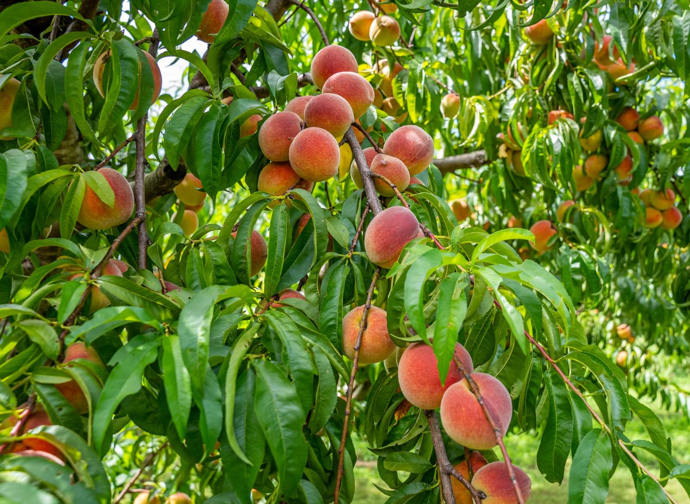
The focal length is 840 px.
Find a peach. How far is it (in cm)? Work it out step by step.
Pixel: (428, 374)
Edges: (400, 387), (469, 356)
Span in the image = √((469 - 400)² + (387 - 356)²) = 76 px
Actual span ≈ 7.7 cm
Depth = focal length × actual span / span in the image = 840 × 7.7 / 76 = 85.1 cm
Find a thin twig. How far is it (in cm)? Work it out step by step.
Pixel: (352, 384)
Edges: (333, 503), (379, 266)
Span in the image = √((379 - 333)² + (503 - 266)²) = 241 px
Actual span ≈ 24.1 cm
Depth = focal length × actual span / span in the image = 840 × 24.1 / 241 = 84.0 cm
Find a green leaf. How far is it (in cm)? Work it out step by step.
Pixel: (281, 424)
Edges: (266, 360), (294, 489)
Span in the image = √((294 - 266)² + (489 - 360)²) = 132 px
Actual span ≈ 12.0 cm
Depth = focal length × actual span / span in the image = 840 × 12.0 / 132 = 76.4 cm
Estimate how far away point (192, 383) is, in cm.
74.9
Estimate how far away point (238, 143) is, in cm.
111.4
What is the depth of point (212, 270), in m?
0.978
